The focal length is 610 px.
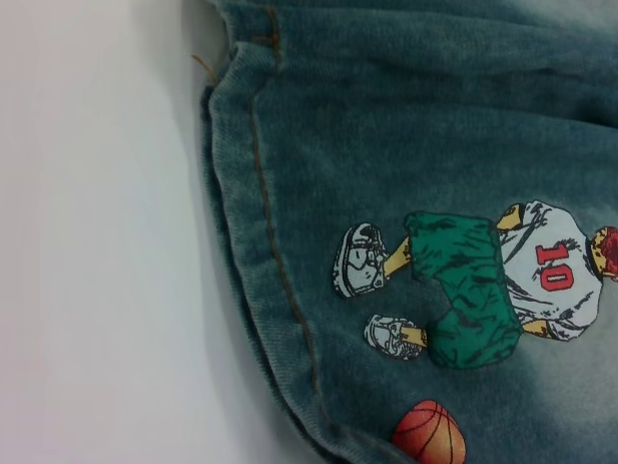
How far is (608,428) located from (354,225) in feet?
0.49

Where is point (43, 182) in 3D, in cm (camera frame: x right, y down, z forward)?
(-7.2, -1.3, 16.6)

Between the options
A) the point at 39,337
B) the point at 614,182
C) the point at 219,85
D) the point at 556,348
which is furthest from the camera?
the point at 614,182

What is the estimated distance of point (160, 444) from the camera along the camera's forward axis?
0.17 metres

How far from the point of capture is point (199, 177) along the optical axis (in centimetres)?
19.0

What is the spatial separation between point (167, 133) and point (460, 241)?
119 mm

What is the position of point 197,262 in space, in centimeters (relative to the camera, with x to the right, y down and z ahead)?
(-3.4, 0.9, 18.5)

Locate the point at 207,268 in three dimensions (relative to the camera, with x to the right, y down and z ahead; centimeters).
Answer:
(-3.1, 1.1, 18.6)

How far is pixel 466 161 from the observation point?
0.811 feet

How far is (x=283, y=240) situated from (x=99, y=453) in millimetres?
81

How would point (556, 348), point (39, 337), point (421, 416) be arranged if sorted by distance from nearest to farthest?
point (39, 337), point (421, 416), point (556, 348)

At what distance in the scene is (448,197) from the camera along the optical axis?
23.9 cm

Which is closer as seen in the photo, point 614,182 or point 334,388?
point 334,388

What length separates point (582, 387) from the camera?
0.852 feet

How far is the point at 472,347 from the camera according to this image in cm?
23.0

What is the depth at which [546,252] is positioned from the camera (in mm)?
265

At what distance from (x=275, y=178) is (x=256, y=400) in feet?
0.23

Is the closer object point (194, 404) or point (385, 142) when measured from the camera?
point (194, 404)

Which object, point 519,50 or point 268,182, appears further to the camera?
point 519,50

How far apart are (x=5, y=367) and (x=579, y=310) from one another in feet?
0.74

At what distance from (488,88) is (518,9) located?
2.33 inches

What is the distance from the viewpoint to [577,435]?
9.94 inches

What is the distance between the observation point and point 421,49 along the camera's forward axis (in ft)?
0.71
